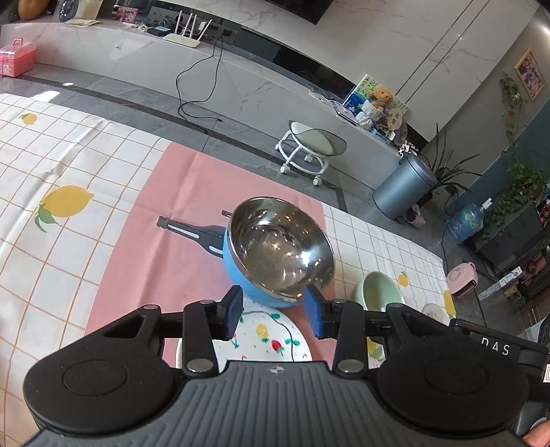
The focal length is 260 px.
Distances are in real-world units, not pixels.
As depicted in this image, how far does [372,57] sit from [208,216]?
57.68 inches

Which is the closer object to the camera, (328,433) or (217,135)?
(328,433)

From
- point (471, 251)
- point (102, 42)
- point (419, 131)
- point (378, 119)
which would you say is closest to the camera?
point (102, 42)

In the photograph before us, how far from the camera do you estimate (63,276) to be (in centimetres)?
18.6

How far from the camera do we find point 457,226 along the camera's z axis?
1962mm

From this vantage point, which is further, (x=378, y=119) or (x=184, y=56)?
(x=378, y=119)

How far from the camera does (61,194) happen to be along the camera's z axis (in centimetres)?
22.7

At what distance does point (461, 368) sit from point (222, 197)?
13.58 inches

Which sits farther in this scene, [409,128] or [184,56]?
[409,128]

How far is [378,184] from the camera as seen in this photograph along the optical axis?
1586 millimetres

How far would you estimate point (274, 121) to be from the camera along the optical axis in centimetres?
130.3

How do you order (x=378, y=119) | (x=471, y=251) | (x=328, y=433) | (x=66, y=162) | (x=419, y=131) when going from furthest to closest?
(x=471, y=251) → (x=419, y=131) → (x=378, y=119) → (x=66, y=162) → (x=328, y=433)

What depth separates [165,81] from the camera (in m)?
1.106

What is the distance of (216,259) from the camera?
29.4cm

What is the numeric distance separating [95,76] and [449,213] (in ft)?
9.840

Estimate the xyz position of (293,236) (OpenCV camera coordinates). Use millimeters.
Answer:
(21, 8, 301)

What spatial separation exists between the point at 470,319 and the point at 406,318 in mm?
1954

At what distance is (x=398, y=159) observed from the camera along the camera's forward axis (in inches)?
56.72

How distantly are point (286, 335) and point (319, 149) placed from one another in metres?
1.003

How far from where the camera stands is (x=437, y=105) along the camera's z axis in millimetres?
1346

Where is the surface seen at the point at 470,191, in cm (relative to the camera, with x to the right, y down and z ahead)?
(178.0, -35.5, 182.3)

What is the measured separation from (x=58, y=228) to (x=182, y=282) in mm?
159

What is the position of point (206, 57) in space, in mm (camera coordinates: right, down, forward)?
(-341, -854, 1026)
